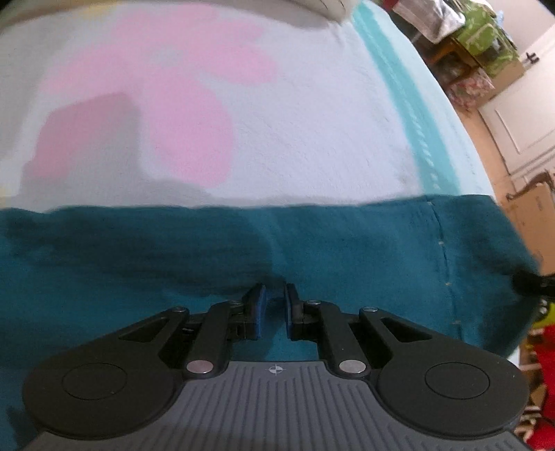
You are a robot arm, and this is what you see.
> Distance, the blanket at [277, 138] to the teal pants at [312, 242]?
9.4 centimeters
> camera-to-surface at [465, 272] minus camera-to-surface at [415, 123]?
-10.7 centimeters
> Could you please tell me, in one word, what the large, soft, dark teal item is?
Cloth
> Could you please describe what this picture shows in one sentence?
A black gripper is in front of a dark teal cloth lying on a white surface with pink patches and a teal stripe, with blurry clutter in the background on the right.
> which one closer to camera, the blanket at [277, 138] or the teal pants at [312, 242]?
the teal pants
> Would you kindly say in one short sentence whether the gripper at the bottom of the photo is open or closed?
The gripper is almost fully closed.
